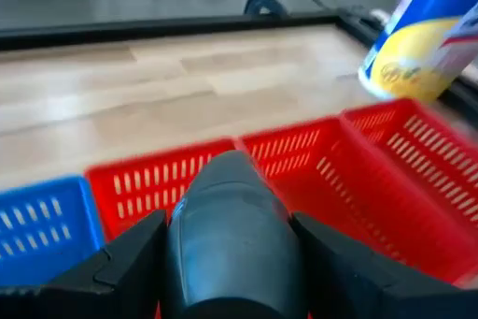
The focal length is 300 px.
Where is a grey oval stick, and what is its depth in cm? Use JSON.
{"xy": [231, 233], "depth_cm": 7.8}
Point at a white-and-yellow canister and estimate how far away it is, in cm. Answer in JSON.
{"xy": [421, 47], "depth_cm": 34.9}
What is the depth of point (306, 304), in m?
0.080
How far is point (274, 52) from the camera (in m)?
0.457
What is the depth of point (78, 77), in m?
0.342
